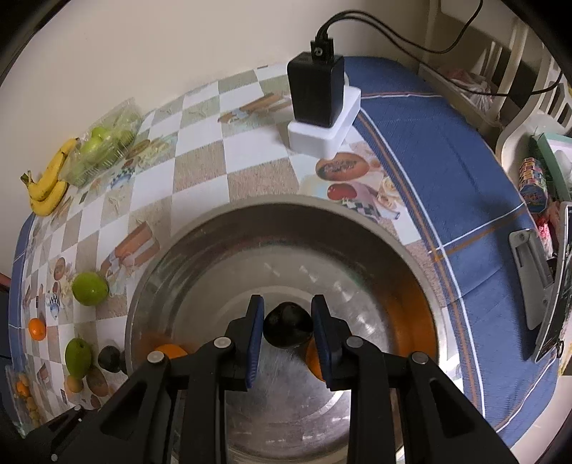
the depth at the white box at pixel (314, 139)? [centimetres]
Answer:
Approximately 18.4 cm
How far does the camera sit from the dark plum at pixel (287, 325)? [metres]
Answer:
Approximately 0.114 m
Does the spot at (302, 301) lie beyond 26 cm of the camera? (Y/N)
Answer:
N
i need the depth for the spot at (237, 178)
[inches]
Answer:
Approximately 8.2 in
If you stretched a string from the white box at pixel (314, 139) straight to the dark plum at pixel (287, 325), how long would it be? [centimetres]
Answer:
Approximately 16.0 cm
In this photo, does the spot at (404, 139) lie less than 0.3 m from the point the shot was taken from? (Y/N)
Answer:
Y
